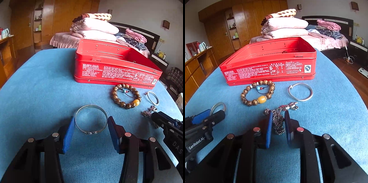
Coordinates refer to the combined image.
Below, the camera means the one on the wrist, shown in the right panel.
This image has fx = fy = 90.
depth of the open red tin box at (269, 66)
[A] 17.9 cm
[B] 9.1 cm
[A] 17.9 cm
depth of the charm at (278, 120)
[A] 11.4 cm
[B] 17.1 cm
[A] 11.4 cm
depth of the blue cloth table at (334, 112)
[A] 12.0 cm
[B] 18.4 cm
[A] 12.0 cm
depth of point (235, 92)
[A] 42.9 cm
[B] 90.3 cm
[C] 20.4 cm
[C] 20.4 cm
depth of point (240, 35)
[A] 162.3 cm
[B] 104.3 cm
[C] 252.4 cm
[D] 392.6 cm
[C] 252.4 cm
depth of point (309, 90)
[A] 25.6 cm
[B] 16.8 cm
[B] 16.8 cm
